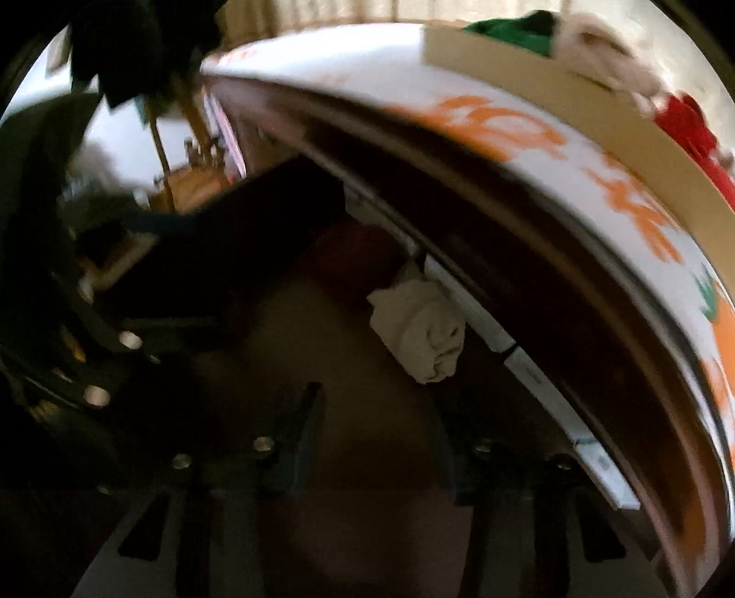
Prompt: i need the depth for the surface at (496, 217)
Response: 3 inches.

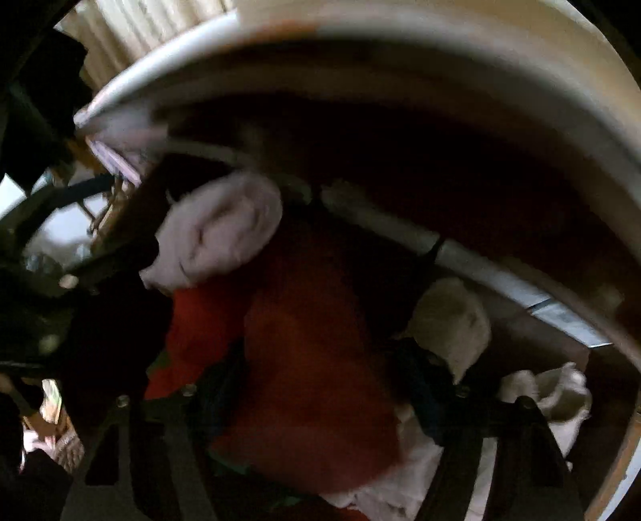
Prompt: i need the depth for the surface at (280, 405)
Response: 3 inches.

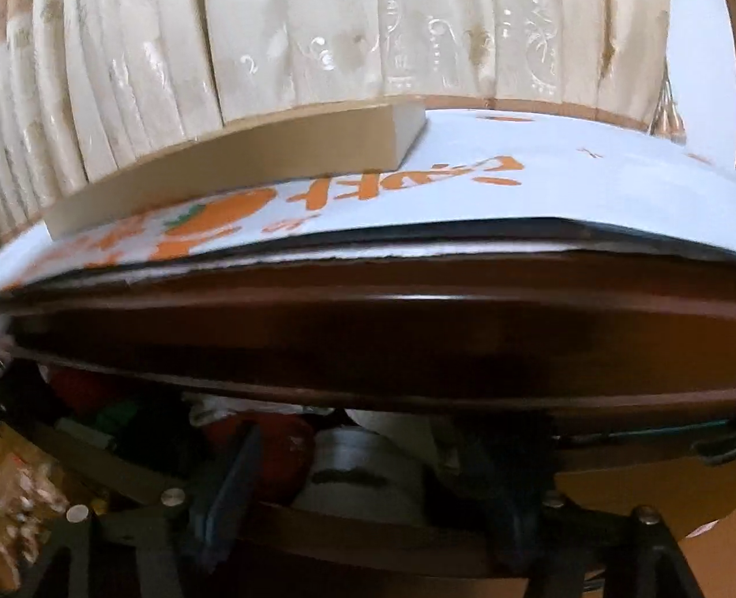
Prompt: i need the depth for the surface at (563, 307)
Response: 3 inches.

